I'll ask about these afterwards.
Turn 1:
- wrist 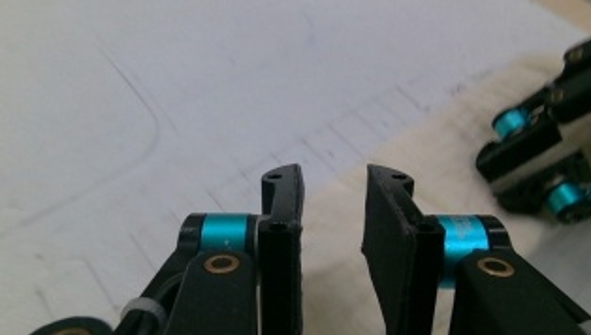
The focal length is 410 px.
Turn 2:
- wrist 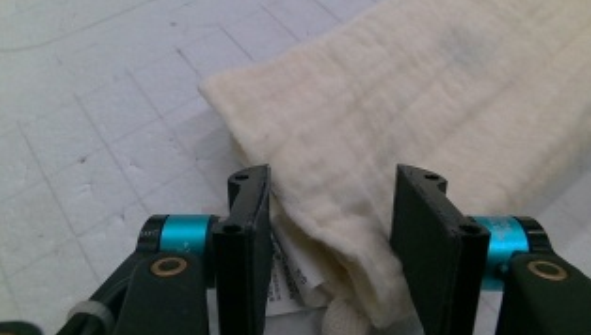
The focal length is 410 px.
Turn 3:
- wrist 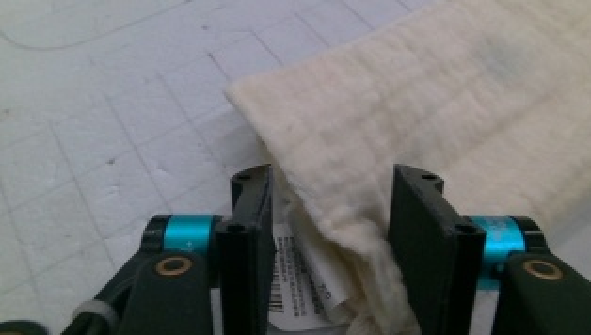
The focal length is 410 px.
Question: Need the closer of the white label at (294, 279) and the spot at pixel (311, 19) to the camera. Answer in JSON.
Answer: {"estimate": "white label at (294, 279)"}

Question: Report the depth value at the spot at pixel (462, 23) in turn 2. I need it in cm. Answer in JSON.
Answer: {"estimate_cm": 15.5}

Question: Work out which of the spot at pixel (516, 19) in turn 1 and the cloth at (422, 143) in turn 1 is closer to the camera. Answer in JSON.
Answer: {"estimate": "cloth at (422, 143) in turn 1"}

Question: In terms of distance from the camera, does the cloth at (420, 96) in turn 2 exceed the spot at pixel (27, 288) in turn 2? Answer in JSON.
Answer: {"estimate": true}

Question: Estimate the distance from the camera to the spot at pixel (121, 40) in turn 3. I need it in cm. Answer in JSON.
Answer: {"estimate_cm": 15.6}

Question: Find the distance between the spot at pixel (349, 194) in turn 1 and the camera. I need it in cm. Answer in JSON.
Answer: {"estimate_cm": 20.4}

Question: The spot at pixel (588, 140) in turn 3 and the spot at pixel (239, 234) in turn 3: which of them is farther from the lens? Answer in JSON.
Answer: {"estimate": "spot at pixel (588, 140) in turn 3"}

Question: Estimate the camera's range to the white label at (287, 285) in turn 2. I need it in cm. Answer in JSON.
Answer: {"estimate_cm": 9.6}

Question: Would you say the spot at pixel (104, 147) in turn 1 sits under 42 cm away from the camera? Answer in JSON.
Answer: {"estimate": true}

